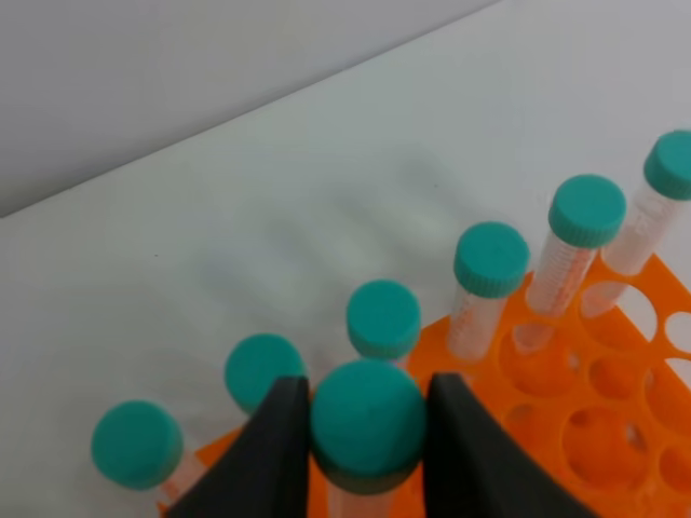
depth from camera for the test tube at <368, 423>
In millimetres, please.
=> 108 millimetres
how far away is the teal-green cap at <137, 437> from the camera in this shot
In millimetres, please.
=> 168 millimetres
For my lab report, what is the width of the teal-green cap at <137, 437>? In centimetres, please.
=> 2 centimetres
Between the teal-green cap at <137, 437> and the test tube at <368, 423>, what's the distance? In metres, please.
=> 0.08 metres
